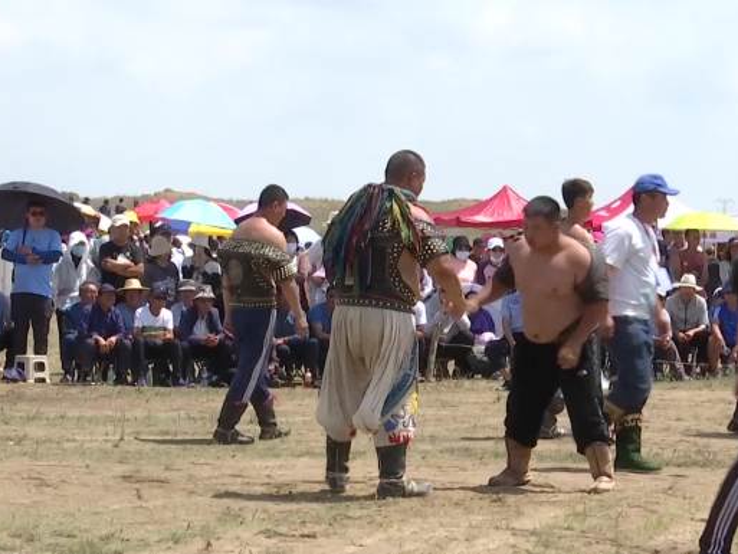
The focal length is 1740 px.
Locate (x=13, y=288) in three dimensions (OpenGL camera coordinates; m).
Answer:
(-3.96, -0.13, -19.39)

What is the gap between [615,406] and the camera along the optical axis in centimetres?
1083

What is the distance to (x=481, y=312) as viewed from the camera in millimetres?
21268

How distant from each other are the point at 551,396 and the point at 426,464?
1736mm

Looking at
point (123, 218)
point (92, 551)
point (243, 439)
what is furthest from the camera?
point (123, 218)

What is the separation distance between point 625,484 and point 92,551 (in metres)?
3.81

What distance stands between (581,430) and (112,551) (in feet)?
10.8

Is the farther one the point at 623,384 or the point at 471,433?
the point at 471,433

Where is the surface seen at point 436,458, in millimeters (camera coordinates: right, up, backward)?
(473, -1268, -12129)

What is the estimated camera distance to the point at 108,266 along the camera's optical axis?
67.2 ft

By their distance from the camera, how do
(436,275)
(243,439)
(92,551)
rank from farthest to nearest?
(243,439) → (436,275) → (92,551)

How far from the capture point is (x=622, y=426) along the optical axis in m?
11.1

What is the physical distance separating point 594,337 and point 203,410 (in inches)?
248

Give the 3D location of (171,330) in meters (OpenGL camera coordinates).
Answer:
(-2.23, -0.60, -19.70)

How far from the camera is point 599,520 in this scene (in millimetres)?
9035

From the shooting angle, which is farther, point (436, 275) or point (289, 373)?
point (289, 373)

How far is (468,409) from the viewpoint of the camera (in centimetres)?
1626

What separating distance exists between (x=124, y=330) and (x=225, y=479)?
9.16 meters

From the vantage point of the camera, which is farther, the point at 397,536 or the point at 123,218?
the point at 123,218

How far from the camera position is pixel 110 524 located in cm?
880

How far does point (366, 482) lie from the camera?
1065cm

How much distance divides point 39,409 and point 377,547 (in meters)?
8.35

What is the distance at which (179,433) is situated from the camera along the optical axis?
13.7 m
